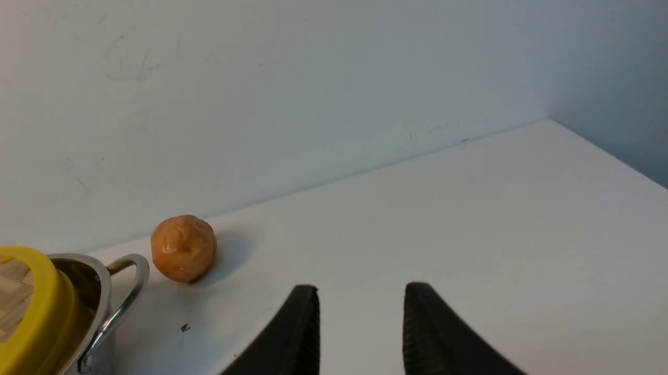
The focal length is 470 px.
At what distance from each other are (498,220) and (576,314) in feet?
0.37

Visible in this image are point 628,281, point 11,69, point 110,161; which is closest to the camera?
point 628,281

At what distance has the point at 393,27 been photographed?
0.47 m

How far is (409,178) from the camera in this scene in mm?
486

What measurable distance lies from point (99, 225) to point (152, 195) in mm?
76

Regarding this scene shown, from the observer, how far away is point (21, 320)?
0.944 ft

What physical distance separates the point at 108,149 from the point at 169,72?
114 millimetres

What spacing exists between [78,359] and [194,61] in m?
0.30

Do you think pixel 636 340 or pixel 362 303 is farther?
pixel 362 303

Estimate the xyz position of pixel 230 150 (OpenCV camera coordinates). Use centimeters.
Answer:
(-11.5, -4.8, 52.4)

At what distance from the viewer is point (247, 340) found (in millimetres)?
346

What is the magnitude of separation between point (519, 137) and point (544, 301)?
23.7 cm

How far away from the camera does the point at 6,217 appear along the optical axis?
54.0 centimetres

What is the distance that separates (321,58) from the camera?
48.0 cm

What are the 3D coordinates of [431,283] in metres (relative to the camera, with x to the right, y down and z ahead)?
(0.073, 0.068, 0.359)

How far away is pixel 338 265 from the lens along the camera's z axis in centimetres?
39.7

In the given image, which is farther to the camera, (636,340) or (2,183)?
(2,183)

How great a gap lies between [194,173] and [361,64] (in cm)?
22.1

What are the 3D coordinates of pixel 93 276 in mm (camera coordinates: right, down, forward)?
(-179, 62, 353)

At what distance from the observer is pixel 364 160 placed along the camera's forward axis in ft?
1.79

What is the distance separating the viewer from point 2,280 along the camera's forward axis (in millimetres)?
322

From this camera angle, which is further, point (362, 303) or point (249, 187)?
point (249, 187)

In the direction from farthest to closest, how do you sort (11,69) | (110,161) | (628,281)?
(110,161)
(11,69)
(628,281)
